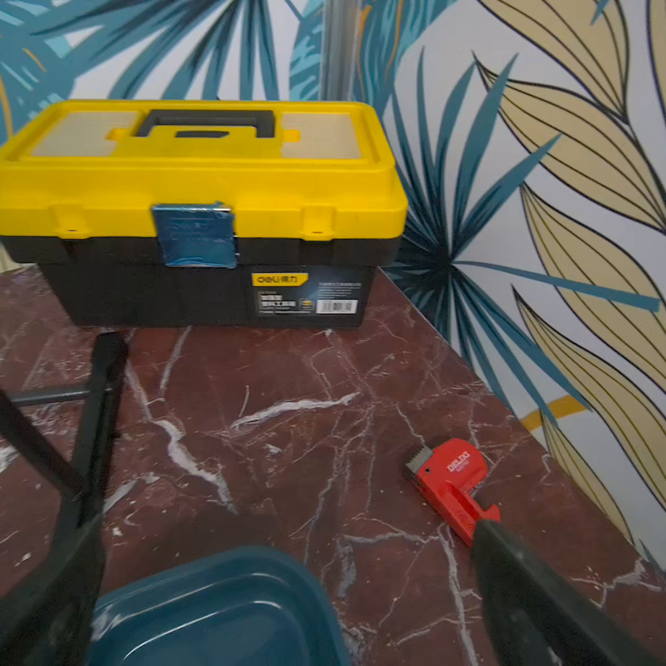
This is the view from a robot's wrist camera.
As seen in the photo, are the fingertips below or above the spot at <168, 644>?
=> Above.
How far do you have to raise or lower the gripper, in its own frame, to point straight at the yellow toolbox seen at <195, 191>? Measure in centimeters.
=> Up: 4.5 cm.
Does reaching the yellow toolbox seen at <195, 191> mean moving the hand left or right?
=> Left.
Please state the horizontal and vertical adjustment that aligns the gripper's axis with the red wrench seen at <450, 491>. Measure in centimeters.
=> Right: 13.0 cm and down: 15.6 cm.
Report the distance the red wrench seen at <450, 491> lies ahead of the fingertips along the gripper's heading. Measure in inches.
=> 6.0 in.
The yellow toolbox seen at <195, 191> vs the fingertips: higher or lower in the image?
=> Higher.
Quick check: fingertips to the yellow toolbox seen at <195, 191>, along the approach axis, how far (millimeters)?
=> 257 mm.
